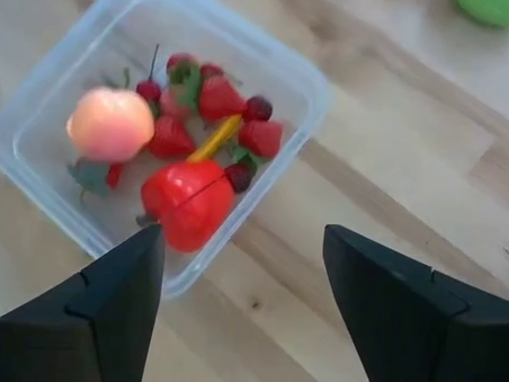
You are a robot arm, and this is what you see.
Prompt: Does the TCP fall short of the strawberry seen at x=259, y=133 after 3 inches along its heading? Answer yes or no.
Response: yes

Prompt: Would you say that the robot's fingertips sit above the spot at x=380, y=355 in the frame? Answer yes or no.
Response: yes

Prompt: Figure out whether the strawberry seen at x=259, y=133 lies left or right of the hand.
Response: right

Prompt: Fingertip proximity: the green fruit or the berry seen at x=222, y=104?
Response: the berry

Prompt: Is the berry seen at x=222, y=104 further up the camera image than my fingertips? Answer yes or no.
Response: yes

